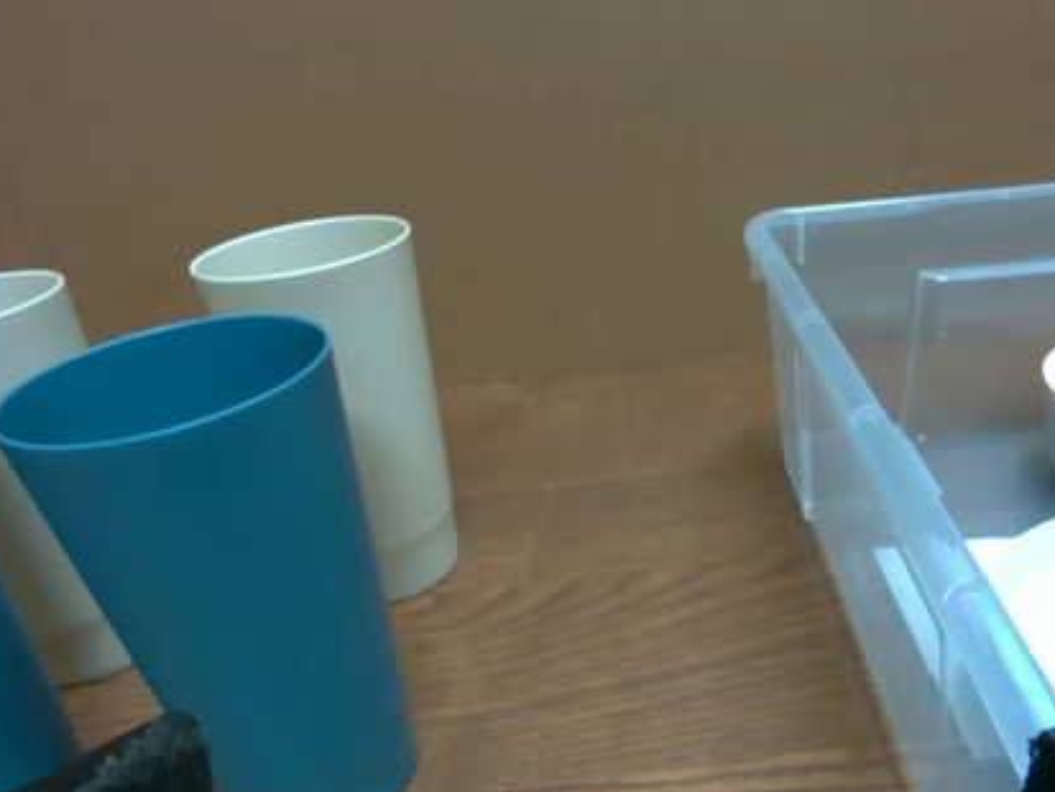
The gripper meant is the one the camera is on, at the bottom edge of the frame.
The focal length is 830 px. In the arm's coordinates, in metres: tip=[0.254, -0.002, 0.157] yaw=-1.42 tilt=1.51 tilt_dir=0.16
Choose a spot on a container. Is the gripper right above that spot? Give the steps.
Container: pixel (936, 284)
Going straight down, the gripper lands: below the image
Error right in the image ~ 0.156 m
Error up in the image ~ 0.360 m
Image right, in the arm's axes = (cos(yaw), sin(yaw)) = (cos(-1.42), sin(-1.42)) = (0.150, -0.989)
Image up, in the arm's axes = (-sin(yaw), cos(yaw)) = (0.989, 0.150)
Move = error right * image right + error up * image up = 0.156 * (0.150, -0.989) + 0.360 * (0.989, 0.150) = (0.379, -0.100) m
Target = tip + move = (0.254, -0.002) + (0.379, -0.100) = (0.633, -0.102) m
Length of the move = sqrt(0.379**2 + (-0.100)**2) = 0.392 m
Lined up (within 0.02 m)? 0.392 >= 0.02, so no
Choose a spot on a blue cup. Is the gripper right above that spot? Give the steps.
Blue cup: pixel (169, 435)
Going straight down, the gripper lands: below the image
Error right in the image ~ -0.111 m
Error up in the image ~ 0.109 m
Image right, in the arm's axes = (cos(yaw), sin(yaw)) = (cos(-1.42), sin(-1.42)) = (0.150, -0.989)
Image up, in the arm's axes = (-sin(yaw), cos(yaw)) = (0.989, 0.150)
Move = error right * image right + error up * image up = -0.111 * (0.150, -0.989) + 0.109 * (0.989, 0.150) = (0.091, 0.126) m
Target = tip + move = (0.254, -0.002) + (0.091, 0.126) = (0.345, 0.124) m
Length of the move = sqrt(0.091**2 + 0.126**2) = 0.155 m
Lined up (within 0.02 m)? 0.155 >= 0.02, so no
